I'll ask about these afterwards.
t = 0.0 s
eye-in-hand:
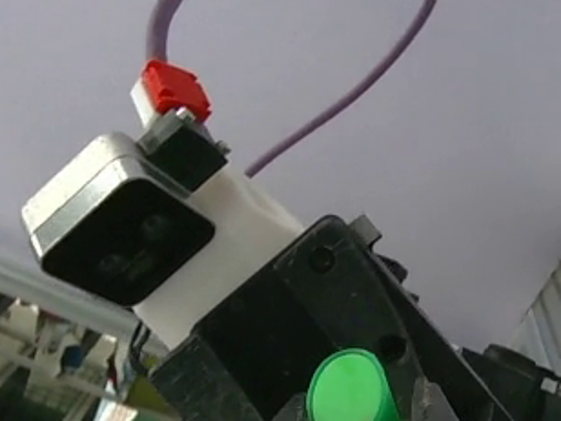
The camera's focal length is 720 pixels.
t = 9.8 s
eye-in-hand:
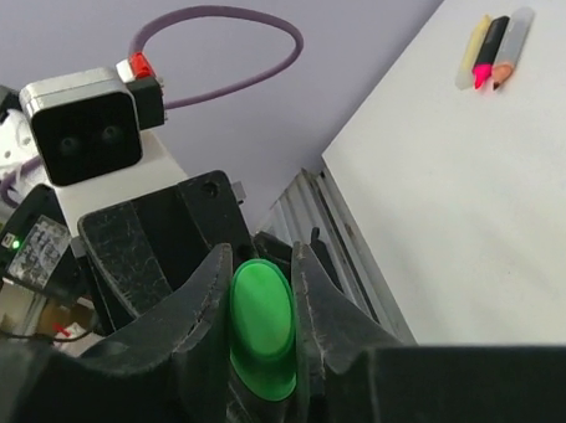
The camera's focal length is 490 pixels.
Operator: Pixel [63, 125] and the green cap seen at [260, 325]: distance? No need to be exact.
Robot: about 5 inches
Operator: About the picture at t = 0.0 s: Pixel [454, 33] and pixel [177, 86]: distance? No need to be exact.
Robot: about 22 inches
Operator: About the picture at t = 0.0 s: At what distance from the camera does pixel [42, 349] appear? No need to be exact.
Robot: about 121 inches
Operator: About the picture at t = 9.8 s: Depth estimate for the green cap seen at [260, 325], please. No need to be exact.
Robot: about 5 inches
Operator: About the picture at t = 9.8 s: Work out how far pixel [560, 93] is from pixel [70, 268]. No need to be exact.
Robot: about 17 inches
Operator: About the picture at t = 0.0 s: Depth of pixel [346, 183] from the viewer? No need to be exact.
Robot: about 32 inches
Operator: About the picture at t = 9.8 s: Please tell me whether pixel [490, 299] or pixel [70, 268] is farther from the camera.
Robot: pixel [490, 299]
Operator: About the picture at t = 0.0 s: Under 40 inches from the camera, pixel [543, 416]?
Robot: yes
